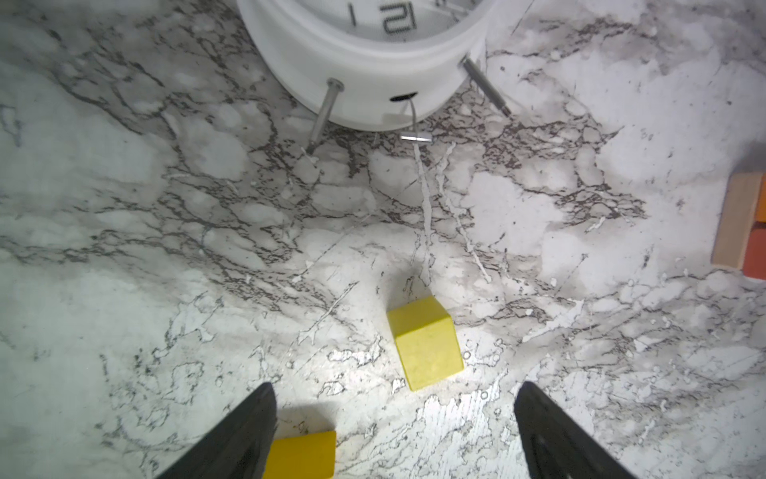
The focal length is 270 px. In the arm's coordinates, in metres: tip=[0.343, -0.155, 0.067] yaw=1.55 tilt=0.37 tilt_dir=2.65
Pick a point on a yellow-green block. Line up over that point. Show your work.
Yellow-green block: at (421, 321)
Spot straight below the gripper: (372, 324)
Offset right in the picture ≈ 0.022 m
Offset up in the picture ≈ 0.011 m
Picture right, in the arm's axes = (cos(yaw), sin(yaw)) = (cos(1.55), sin(1.55)) = (0.021, 1.000)
Picture up, in the arm's axes = (-sin(yaw), cos(yaw)) = (-1.000, 0.021)
Move = offset right * picture right + offset up * picture up = 0.022 * (0.021, 1.000) + 0.011 * (-1.000, 0.021) = (-0.011, 0.022) m
New position = tip + move = (0.343, -0.155) + (-0.011, 0.022) = (0.332, -0.133) m
Distance to move = sqrt((-0.011)^2 + 0.022^2) = 0.025 m
Lined up before the move (within 0.02 m)? 0.025 >= 0.02, so no
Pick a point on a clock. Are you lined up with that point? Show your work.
Clock: at (365, 58)
Spot straight below the gripper: (372, 324)
Offset right in the picture ≈ -0.006 m
Offset up in the picture ≈ 0.108 m
Picture right, in the arm's axes = (cos(yaw), sin(yaw)) = (cos(1.55), sin(1.55)) = (0.021, 1.000)
Picture up, in the arm's axes = (-sin(yaw), cos(yaw)) = (-1.000, 0.021)
Move = offset right * picture right + offset up * picture up = -0.006 * (0.021, 1.000) + 0.108 * (-1.000, 0.021) = (-0.108, -0.004) m
New position = tip + move = (0.343, -0.155) + (-0.108, -0.004) = (0.235, -0.159) m
Distance to move = sqrt((-0.108)^2 + (-0.004)^2) = 0.108 m
Lined up (within 0.02 m)? 0.108 >= 0.02, so no
